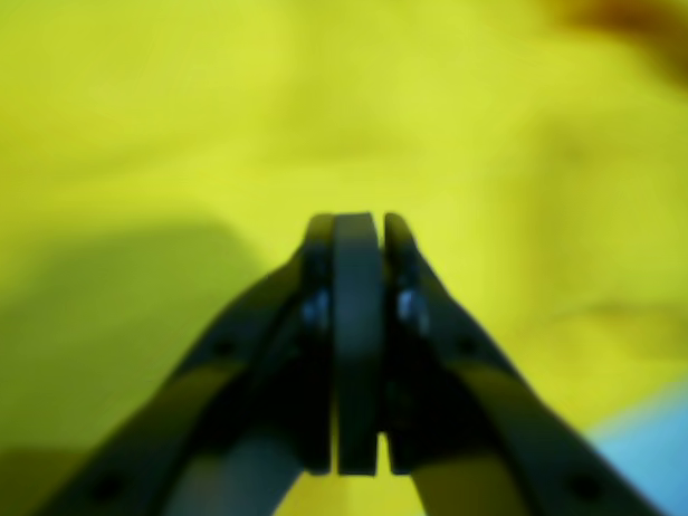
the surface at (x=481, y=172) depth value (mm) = 167
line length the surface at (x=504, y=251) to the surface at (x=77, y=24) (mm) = 120
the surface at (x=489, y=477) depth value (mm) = 69
